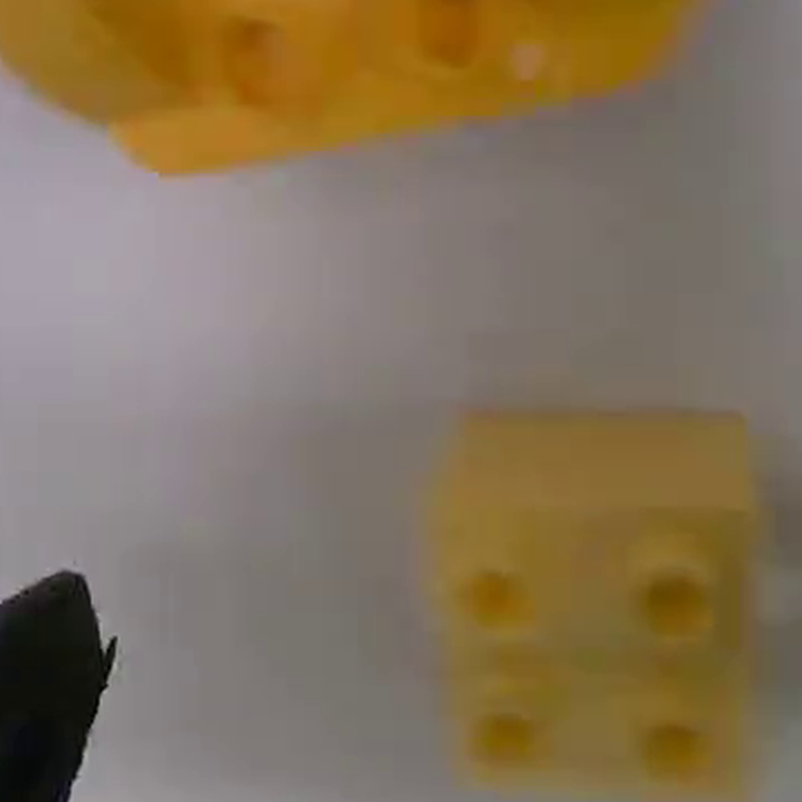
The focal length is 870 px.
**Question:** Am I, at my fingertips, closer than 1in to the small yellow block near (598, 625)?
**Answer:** Yes

